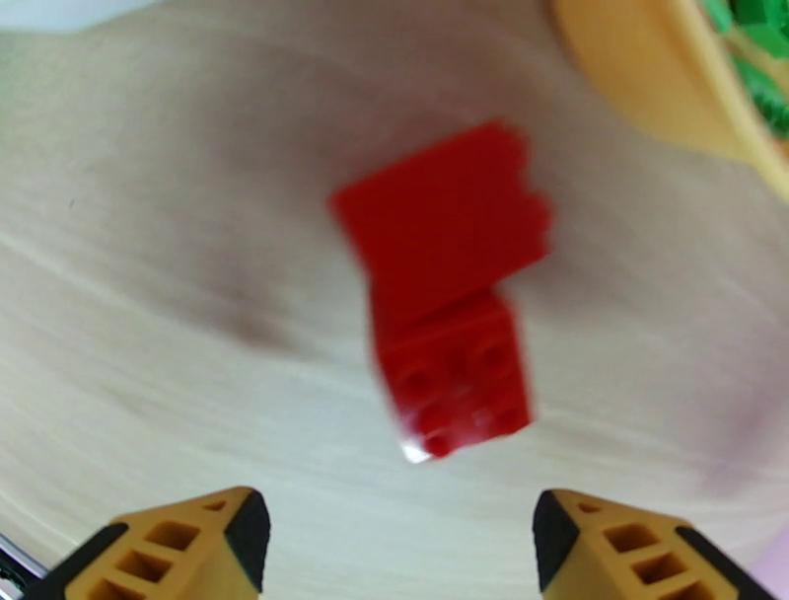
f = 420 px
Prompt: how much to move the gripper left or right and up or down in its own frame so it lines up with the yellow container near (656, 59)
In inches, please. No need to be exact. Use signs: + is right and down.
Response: 2, -4

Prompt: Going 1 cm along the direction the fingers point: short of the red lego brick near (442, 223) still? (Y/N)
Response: Y.

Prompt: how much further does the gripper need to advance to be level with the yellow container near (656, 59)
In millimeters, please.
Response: 14

